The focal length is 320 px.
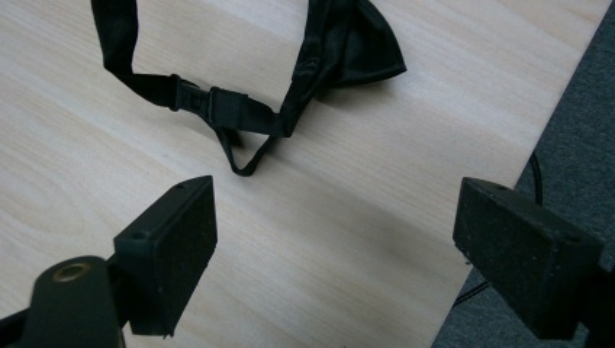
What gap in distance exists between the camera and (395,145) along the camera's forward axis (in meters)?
0.142

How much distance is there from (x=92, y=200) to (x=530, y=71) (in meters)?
0.217

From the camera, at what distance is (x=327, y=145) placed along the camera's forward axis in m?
0.146

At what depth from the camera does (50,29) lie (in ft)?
0.559

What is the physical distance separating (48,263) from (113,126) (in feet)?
0.256

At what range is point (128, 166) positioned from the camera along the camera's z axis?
0.521 ft

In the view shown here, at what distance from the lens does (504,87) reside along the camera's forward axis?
13.7 cm

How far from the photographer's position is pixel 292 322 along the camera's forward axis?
142 mm

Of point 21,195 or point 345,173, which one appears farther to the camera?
point 21,195

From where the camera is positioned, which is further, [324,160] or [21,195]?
[21,195]

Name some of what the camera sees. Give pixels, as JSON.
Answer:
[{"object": "bow tie", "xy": [311, 70]}]

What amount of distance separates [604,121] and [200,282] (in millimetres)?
918

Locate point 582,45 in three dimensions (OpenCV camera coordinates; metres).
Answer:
(0.118, -0.055, 0.135)

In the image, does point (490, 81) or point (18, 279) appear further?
point (18, 279)

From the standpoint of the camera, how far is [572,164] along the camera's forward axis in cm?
70.7

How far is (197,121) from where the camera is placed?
155mm

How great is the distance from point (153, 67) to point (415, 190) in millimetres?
143

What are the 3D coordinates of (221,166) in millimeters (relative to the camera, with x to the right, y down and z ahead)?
(-41, -4, 152)
